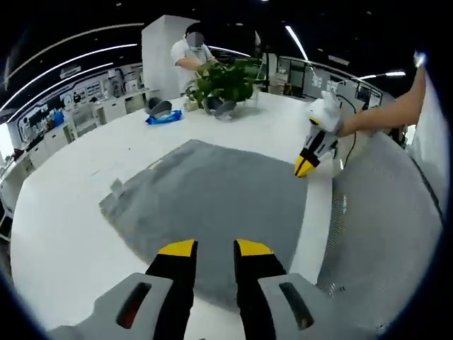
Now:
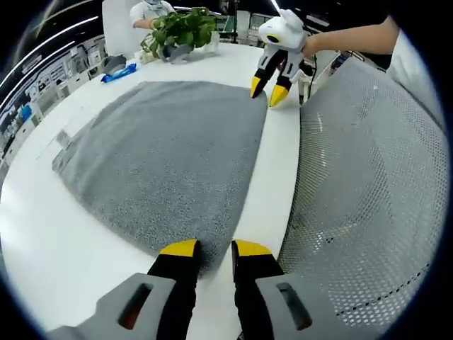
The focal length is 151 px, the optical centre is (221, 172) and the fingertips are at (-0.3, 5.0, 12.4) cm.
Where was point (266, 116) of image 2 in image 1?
[306, 195]
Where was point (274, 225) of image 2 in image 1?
[307, 277]
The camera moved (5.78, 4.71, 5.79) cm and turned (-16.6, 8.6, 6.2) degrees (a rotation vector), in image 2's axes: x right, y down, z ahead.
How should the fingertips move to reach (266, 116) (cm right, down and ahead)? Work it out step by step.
Match in image 1: (306, 195)
Lens distortion: too large to triangulate
Depth ≈ 24.4 cm
Right of the camera ≈ 7.9 cm
Down from the camera ≈ -9.8 cm
Offset = (right, down, depth) - fingertips = (7.9, -9.8, 24.4) - (-0.3, 5.0, 12.4) = (8.2, -14.8, 12.0) cm
Is that point where the fingertips would close? no
